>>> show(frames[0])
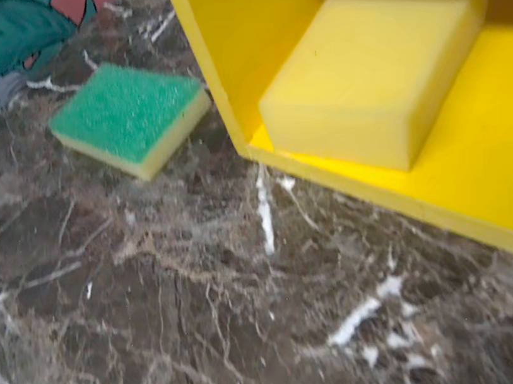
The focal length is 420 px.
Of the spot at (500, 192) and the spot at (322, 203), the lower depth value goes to the spot at (500, 192).
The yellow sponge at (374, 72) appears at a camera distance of 0.20 m.
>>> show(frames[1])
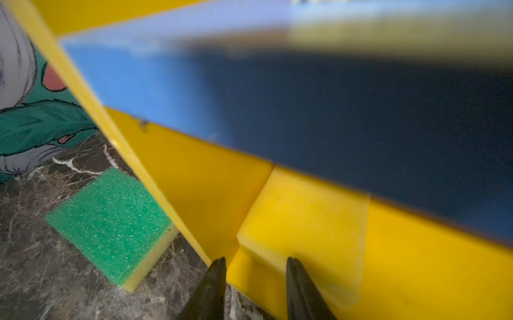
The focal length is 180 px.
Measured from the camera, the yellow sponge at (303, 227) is 0.11 m away.
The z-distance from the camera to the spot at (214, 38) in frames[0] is 0.21 m.
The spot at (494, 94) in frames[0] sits 0.21 m from the camera.
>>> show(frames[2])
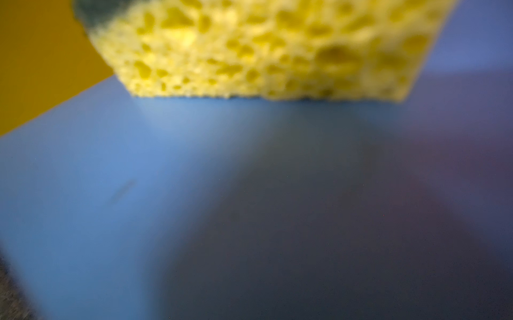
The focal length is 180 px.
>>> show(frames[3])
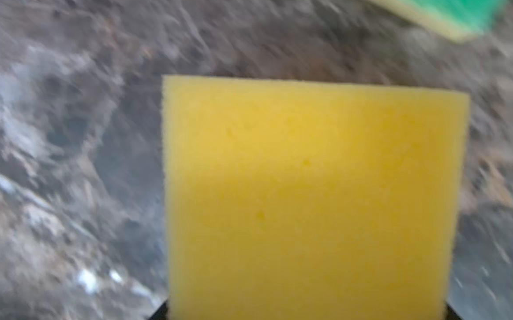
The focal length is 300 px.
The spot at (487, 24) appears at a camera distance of 0.08 m.
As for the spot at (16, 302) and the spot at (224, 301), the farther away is the spot at (16, 302).
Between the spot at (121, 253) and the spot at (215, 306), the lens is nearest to the spot at (215, 306).
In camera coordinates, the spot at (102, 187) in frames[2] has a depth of 0.07 m.
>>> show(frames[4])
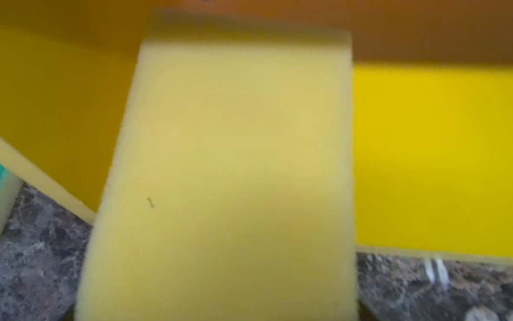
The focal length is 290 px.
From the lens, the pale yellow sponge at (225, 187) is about 0.08 m away.
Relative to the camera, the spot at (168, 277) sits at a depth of 0.07 m.
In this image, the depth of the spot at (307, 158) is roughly 0.08 m.
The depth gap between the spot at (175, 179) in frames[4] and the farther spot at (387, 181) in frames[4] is 0.08 m.
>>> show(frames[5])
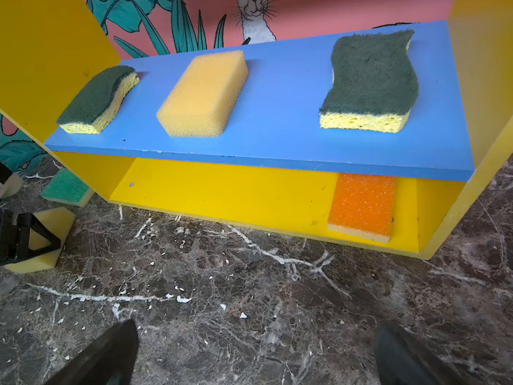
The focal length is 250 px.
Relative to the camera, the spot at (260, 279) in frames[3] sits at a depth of 0.07 m.
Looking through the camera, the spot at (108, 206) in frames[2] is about 0.06 m away.
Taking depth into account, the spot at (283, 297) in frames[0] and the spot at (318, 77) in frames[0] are 0.10 m apart.
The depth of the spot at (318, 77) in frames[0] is 0.21 m.
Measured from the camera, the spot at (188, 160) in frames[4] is 0.08 m away.
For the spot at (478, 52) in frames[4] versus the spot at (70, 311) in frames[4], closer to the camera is the spot at (70, 311) in frames[4].
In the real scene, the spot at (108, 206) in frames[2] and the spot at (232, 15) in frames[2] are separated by 0.07 m, point to point.
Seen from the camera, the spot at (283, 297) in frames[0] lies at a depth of 0.19 m.
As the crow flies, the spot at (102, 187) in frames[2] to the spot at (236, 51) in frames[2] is 0.07 m.
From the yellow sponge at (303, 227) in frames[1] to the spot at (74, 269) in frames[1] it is 0.19 m.
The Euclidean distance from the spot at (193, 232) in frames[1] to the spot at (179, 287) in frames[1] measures 0.08 m.
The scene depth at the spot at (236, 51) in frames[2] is 0.06 m.
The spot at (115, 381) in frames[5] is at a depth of 0.08 m.
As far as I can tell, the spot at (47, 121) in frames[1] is 0.29 m from the camera.
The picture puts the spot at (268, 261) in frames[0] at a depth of 0.21 m.
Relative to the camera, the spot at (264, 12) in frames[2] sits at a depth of 0.05 m.
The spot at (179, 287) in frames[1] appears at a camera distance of 0.13 m.
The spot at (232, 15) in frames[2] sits 0.05 m from the camera.
